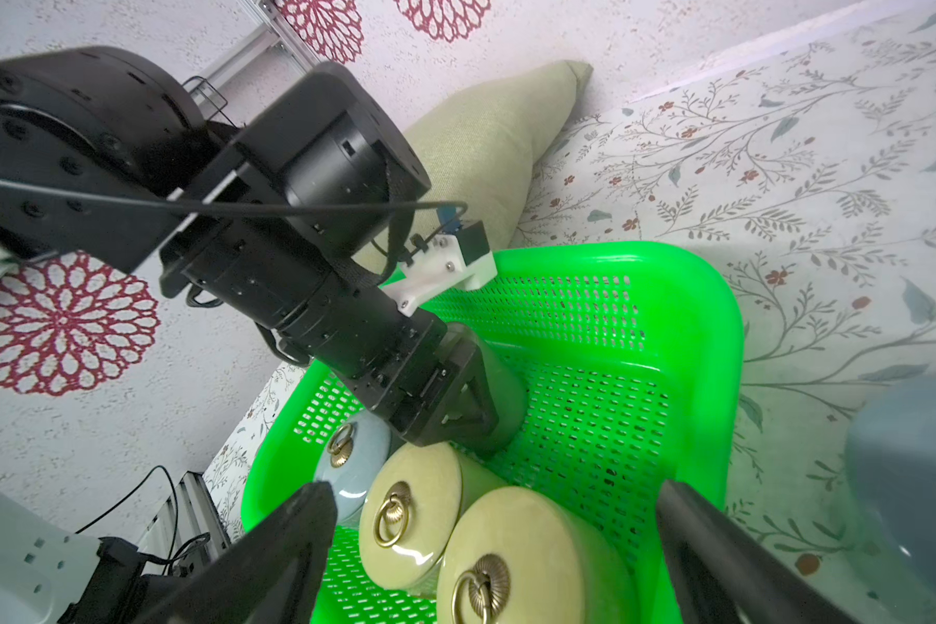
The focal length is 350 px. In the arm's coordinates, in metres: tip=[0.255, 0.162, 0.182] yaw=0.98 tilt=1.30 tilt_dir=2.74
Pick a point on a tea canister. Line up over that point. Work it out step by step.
Tea canister: at (503, 383)
Spot straight below the gripper: (658, 594)
Error right in the picture ≈ -0.072 m
Error up in the picture ≈ 0.127 m
Picture right, in the arm's axes = (cos(yaw), sin(yaw)) = (cos(0.98), sin(0.98)) = (0.557, 0.830)
Picture up, in the arm's axes = (-sin(yaw), cos(yaw)) = (-0.830, 0.557)
Move = error right * picture right + error up * picture up = -0.072 * (0.557, 0.830) + 0.127 * (-0.830, 0.557) = (-0.146, 0.011) m
Goal = tip + move = (0.255, 0.162) + (-0.146, 0.011) = (0.109, 0.173) m
Distance to move = sqrt((-0.146)^2 + 0.011^2) = 0.146 m
Lined up already (within 0.02 m)? 0.146 >= 0.02, so no
